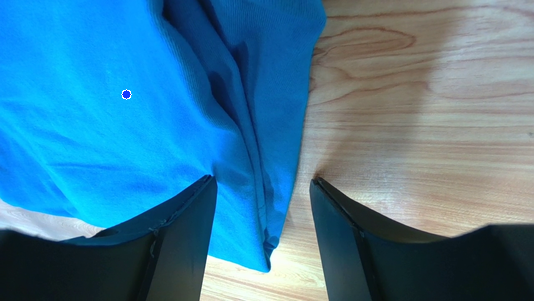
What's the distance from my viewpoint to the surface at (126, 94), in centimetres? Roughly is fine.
13 cm
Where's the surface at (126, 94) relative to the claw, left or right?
Left
